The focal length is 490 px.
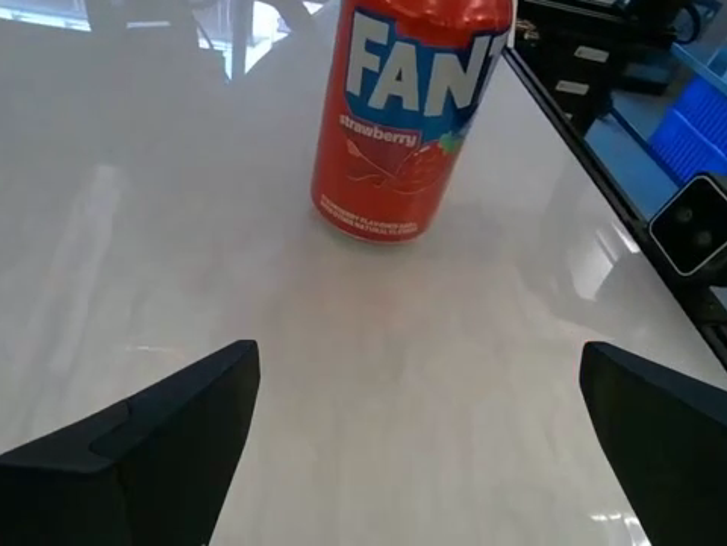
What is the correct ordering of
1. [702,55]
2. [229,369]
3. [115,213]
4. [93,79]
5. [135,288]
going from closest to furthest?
[229,369], [135,288], [115,213], [93,79], [702,55]

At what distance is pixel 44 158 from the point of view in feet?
0.781

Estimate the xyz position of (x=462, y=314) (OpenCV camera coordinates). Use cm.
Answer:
(4.6, 1.9, 22.8)

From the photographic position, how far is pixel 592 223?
305mm

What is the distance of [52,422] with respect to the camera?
0.507 ft

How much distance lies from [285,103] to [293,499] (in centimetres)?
25.2

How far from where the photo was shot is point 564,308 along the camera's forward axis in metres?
0.246

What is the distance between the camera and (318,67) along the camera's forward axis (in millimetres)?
373

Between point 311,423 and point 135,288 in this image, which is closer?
point 311,423

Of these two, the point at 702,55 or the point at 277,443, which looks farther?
the point at 702,55

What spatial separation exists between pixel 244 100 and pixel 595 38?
1.665ft

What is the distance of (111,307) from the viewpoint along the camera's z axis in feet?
0.619

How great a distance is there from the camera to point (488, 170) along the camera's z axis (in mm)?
321

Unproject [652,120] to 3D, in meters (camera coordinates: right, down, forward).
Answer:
(1.599, -0.844, 2.719)

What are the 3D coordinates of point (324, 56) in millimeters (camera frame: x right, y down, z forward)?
(-31, -171, 389)

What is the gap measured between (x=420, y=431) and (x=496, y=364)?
51 mm

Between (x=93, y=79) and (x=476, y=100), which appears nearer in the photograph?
(x=476, y=100)

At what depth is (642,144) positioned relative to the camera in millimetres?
2496

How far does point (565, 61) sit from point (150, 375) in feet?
2.121

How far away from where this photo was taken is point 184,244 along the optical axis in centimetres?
21.9

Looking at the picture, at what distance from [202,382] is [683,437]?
7.6 cm

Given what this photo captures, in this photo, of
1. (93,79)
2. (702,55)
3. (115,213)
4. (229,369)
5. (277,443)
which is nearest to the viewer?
(229,369)
